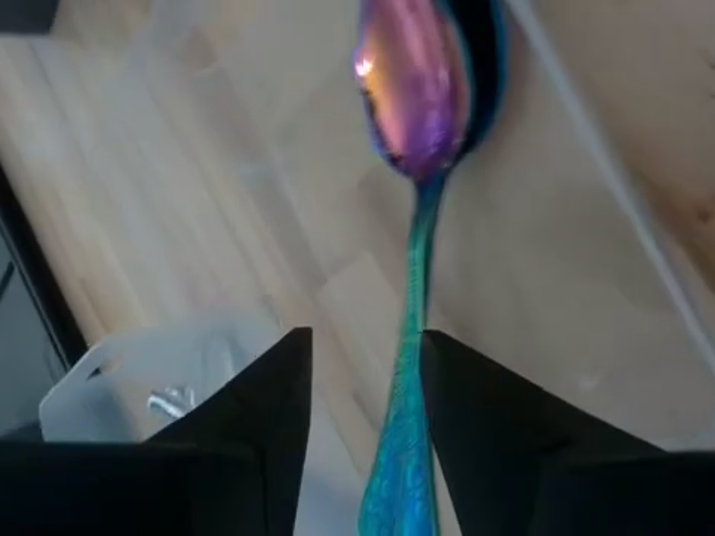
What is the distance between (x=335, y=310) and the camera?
0.730ft

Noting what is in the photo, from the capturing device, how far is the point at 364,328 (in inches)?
8.45

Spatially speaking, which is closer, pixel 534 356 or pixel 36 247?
pixel 534 356

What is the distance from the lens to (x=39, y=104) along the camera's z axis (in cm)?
35.5

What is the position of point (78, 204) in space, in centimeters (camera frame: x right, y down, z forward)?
(-20.8, -4.7, 34.8)

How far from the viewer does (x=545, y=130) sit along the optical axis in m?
0.158

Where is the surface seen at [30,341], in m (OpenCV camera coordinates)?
(-1.989, 0.449, 2.802)

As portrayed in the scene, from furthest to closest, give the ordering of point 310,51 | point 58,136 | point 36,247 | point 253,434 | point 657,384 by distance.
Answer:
point 36,247
point 58,136
point 310,51
point 657,384
point 253,434

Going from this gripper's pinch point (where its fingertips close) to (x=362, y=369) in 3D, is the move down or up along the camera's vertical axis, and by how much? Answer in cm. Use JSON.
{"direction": "down", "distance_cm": 2.6}

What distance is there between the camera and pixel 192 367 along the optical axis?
29.3cm

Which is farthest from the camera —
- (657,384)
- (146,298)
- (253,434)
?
(146,298)

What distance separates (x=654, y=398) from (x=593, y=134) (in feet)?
0.277

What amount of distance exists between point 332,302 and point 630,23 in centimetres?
14.8

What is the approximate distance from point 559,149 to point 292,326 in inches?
5.68

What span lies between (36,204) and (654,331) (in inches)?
17.34

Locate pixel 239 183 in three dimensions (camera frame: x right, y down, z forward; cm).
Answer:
(-6.1, -4.3, 24.4)

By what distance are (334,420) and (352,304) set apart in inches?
2.47

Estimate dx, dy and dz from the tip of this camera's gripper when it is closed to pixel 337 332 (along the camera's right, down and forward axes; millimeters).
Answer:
(-14, 10, 115)

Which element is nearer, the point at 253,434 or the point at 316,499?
the point at 253,434

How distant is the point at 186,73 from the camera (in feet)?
0.821

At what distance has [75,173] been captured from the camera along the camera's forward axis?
1.119 ft

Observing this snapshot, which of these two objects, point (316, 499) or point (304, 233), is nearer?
point (304, 233)

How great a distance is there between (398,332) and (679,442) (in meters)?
0.101

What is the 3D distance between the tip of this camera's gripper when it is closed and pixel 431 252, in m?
0.087

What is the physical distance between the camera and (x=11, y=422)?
10.698 feet

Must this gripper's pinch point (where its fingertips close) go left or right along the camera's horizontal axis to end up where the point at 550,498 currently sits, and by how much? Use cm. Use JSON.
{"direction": "right", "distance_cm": 1.9}

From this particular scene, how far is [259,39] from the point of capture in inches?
8.57
